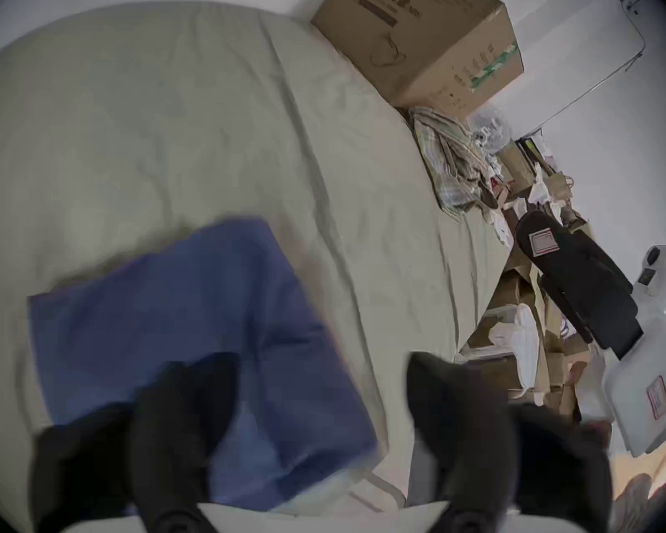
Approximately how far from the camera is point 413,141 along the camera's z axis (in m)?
0.548

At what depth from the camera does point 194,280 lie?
0.538 ft

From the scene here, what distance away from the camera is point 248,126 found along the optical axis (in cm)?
26.3

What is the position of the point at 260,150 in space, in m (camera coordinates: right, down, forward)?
(-0.088, -0.143, 0.261)

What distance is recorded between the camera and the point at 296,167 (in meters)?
0.283

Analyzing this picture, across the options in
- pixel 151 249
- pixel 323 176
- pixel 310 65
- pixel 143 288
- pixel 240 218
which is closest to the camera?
pixel 143 288

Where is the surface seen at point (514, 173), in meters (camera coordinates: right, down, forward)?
(1.224, -0.596, 1.204)

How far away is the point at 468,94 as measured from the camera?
2.108 feet

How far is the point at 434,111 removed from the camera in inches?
22.10

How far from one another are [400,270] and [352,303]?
4.03 inches

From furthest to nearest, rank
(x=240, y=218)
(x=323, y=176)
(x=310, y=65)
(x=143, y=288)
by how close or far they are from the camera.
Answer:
(x=310, y=65) > (x=323, y=176) > (x=240, y=218) > (x=143, y=288)

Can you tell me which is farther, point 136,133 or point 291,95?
point 291,95

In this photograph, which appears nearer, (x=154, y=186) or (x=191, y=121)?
(x=154, y=186)

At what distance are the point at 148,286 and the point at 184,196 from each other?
0.097 meters

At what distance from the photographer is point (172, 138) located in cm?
19.9

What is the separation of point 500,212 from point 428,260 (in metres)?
0.692

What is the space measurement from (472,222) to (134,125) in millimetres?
728

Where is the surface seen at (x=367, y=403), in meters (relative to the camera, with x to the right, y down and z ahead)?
(0.038, 0.146, 0.227)

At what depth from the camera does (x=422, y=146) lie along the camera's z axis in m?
0.537

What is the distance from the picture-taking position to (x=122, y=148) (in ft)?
0.531

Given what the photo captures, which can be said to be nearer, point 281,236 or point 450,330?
point 281,236

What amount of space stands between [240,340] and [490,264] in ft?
2.050

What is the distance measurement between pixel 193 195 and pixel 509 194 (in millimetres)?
1683
